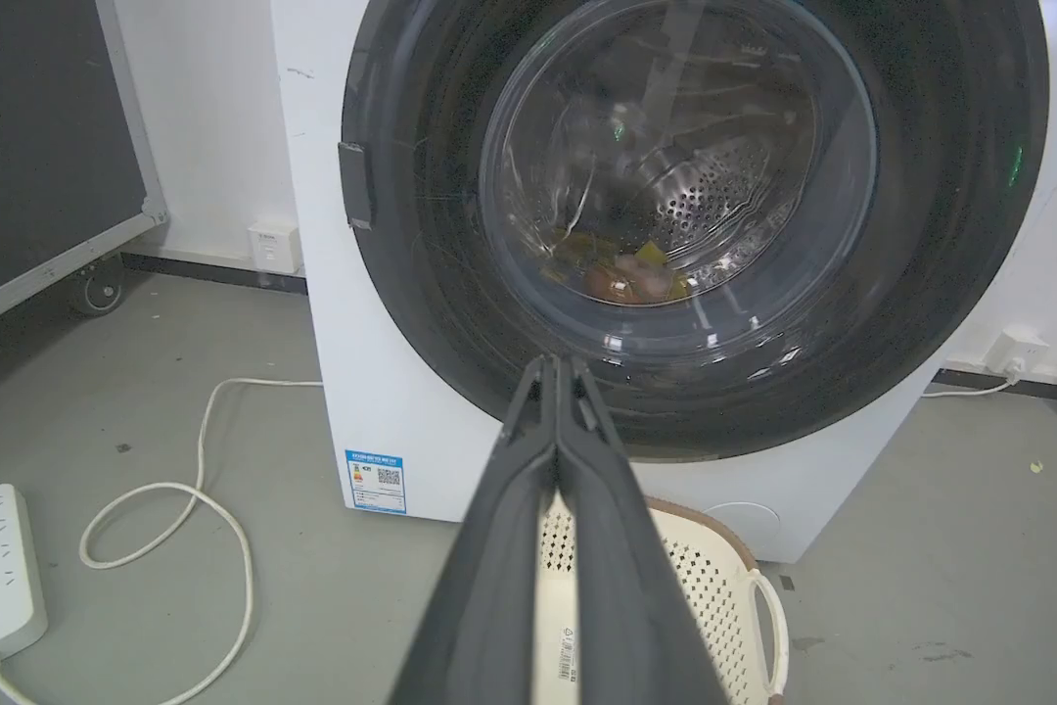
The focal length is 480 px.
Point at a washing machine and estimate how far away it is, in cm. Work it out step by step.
Location: (690, 192)
Endpoints: (307, 281), (990, 281)
Span in pixels = 990 − 307 = 683 px
Physical span ≈ 56.2 cm
Depth = focal length × physical span / span in pixels = 480 × 56.2 / 683 = 39.5 cm
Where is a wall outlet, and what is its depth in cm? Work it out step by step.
Location: (1017, 346)
Endpoints: (1000, 374), (1032, 331)
Span in pixels = √((1032 − 1000)² + (374 − 331)²) = 54 px
Physical span ≈ 11.5 cm
Depth = focal length × physical span / span in pixels = 480 × 11.5 / 54 = 102.2 cm
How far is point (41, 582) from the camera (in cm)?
52.6
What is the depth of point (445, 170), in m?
0.37
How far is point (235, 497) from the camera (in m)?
0.65
